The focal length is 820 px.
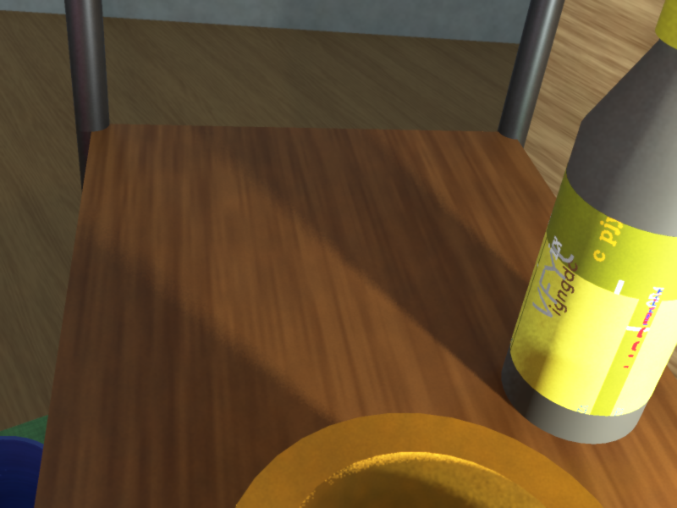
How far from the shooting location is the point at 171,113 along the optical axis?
240.3cm

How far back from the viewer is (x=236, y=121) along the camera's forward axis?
94.88 inches

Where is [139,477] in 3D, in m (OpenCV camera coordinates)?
(-0.064, 0.072, 0.264)

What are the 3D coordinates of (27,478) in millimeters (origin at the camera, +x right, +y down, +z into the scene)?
(-200, 144, 528)

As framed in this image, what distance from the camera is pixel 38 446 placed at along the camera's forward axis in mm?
512

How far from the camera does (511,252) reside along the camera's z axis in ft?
1.269

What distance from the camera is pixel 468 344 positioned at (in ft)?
1.089

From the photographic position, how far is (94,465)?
0.871 feet

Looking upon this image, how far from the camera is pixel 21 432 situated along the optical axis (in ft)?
2.042

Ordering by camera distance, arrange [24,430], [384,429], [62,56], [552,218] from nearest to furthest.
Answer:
[384,429]
[552,218]
[24,430]
[62,56]

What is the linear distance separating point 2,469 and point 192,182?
9.97 inches

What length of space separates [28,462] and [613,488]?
1.249 ft

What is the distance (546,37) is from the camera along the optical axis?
0.443 meters

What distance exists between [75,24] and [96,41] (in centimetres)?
1.3

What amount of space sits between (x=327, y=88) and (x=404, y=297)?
7.769 feet

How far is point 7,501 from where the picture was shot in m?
0.536

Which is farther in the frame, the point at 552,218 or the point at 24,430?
the point at 24,430

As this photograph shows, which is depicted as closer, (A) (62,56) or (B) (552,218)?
(B) (552,218)

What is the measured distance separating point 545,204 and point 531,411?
0.155m

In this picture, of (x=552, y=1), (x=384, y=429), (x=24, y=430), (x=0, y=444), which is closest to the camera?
(x=384, y=429)

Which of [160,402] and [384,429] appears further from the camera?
[160,402]

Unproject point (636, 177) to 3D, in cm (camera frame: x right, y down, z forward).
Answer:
(8.5, -2.2, 23.5)

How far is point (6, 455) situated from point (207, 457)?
30.3 cm
